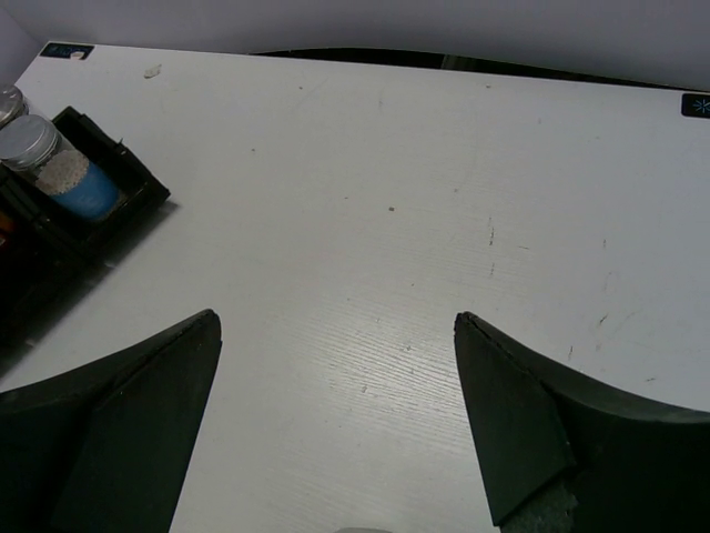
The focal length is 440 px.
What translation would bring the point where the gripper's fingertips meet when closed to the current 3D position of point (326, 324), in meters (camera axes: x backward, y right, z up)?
(-0.290, -0.023, -0.035)

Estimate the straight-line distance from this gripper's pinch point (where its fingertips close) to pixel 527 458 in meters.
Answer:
0.077

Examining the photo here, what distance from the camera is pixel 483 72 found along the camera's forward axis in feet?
1.913

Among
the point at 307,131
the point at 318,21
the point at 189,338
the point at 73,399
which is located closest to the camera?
the point at 73,399

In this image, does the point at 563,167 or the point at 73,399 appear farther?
the point at 563,167

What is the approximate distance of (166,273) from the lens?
504 mm

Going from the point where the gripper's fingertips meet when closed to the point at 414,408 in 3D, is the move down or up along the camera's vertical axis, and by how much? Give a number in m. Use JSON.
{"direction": "down", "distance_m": 0.104}

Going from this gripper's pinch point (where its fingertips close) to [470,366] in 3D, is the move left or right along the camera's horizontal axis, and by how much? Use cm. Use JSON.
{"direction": "right", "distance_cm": 4.1}

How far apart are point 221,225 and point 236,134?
0.465 ft

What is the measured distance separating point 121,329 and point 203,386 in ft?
1.352

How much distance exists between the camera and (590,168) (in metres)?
0.458

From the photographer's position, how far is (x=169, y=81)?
655mm

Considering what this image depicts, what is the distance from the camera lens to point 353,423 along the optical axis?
39.4 cm

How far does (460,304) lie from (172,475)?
1.133 ft

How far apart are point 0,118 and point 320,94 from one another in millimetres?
353

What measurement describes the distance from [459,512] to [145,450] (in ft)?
1.057

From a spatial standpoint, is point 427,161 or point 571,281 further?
point 427,161

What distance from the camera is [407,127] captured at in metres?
0.528

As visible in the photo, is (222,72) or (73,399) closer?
(73,399)

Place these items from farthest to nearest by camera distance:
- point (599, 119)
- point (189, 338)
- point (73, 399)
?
1. point (599, 119)
2. point (189, 338)
3. point (73, 399)

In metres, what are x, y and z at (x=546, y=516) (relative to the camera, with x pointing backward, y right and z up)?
(-0.081, 0.036, -0.046)

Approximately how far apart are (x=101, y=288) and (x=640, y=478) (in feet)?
1.873

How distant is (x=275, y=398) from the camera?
0.418 m

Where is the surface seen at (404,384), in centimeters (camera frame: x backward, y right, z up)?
(-40.0, 4.5, -10.3)

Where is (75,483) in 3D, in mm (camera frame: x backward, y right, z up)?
(-73, -47, -36)

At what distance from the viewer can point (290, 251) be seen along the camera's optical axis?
484 mm

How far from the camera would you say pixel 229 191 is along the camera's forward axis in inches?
21.22
